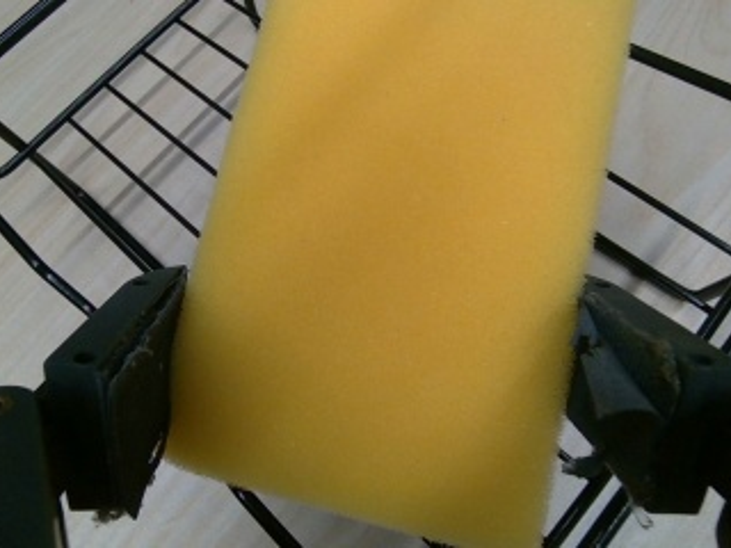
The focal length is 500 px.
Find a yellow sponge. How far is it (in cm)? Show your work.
Position in the image: (373, 355)
Endpoints: (210, 214), (579, 279)
Span in the image = sqrt((579 - 210)^2 + (279 - 214)^2) = 375 px
Actual span: about 6.5 cm
Distance = focal length * actual span / span in the image = 500 * 6.5 / 375 = 8.7 cm
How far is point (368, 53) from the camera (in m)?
0.087
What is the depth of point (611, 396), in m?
0.075
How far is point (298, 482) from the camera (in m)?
0.082
